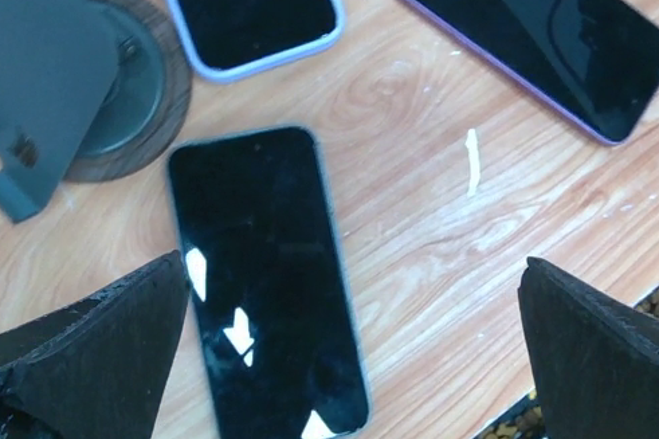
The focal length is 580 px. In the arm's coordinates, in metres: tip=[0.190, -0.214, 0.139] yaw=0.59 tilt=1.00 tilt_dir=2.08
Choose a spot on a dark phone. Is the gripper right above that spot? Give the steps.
Dark phone: at (269, 287)
Going straight down, the gripper lands at: (321, 265)
Error right in the picture ≈ -0.024 m
Error up in the picture ≈ -0.010 m
Picture right, in the arm's axes = (cos(yaw), sin(yaw)) = (cos(0.59), sin(0.59)) = (0.831, 0.556)
Picture up, in the arm's axes = (-sin(yaw), cos(yaw)) = (-0.556, 0.831)
Move = error right · picture right + error up · picture up = -0.024 · (0.831, 0.556) + (-0.010) · (-0.556, 0.831) = (-0.014, -0.022) m
New position = tip + move = (0.190, -0.214) + (-0.014, -0.022) = (0.176, -0.236) m
Length of the move = √((-0.014)² + (-0.022)²) = 0.026 m
Lined up (within 0.02 m)? 0.026 ≥ 0.02, so no
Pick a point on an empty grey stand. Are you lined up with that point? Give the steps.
Empty grey stand: at (32, 74)
Going straight down, the gripper lands at: (321, 265)
Error right in the picture ≈ -0.114 m
Error up in the picture ≈ 0.072 m
Picture right, in the arm's axes = (cos(yaw), sin(yaw)) = (cos(0.59), sin(0.59)) = (0.831, 0.556)
Picture up, in the arm's axes = (-sin(yaw), cos(yaw)) = (-0.556, 0.831)
Move = error right · picture right + error up · picture up = -0.114 · (0.831, 0.556) + 0.072 · (-0.556, 0.831) = (-0.135, -0.004) m
New position = tip + move = (0.190, -0.214) + (-0.135, -0.004) = (0.055, -0.218) m
Length of the move = √((-0.135)² + (-0.004)²) = 0.135 m
Lined up (within 0.02 m)? 0.135 ≥ 0.02, so no
